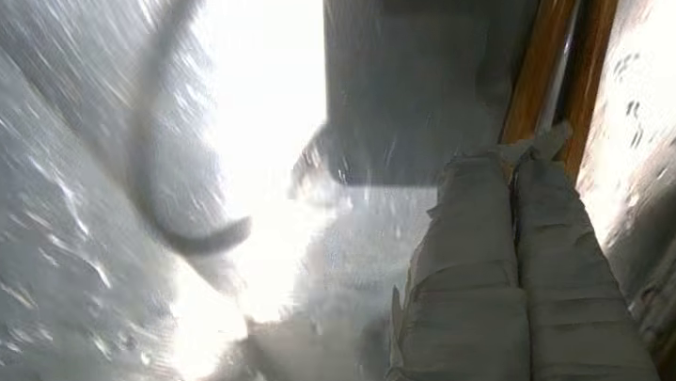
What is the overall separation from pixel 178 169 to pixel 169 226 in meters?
0.018

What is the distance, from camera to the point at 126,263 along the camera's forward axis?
184 millimetres

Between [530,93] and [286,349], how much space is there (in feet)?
0.356

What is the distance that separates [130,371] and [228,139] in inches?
3.55

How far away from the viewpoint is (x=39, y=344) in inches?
7.96

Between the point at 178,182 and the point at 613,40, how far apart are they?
11.6 centimetres

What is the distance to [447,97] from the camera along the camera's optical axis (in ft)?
0.484

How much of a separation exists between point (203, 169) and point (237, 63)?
1.22 inches

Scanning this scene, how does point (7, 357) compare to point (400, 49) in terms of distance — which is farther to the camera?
point (7, 357)

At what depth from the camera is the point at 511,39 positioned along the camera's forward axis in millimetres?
138

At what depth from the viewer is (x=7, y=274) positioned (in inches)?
7.47

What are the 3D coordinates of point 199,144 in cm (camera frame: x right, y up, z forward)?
(-3.4, 1.2, 16.3)

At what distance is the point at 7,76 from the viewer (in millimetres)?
160

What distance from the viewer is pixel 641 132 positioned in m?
0.141

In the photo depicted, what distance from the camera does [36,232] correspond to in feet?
0.596

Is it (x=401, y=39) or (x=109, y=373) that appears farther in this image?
(x=109, y=373)

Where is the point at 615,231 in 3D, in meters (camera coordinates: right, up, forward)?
(0.075, -0.011, 0.155)

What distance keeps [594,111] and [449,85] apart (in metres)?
0.036

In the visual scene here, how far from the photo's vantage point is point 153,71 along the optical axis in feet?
0.508

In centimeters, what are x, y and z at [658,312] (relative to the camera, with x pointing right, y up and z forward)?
(9.3, -3.5, 16.2)
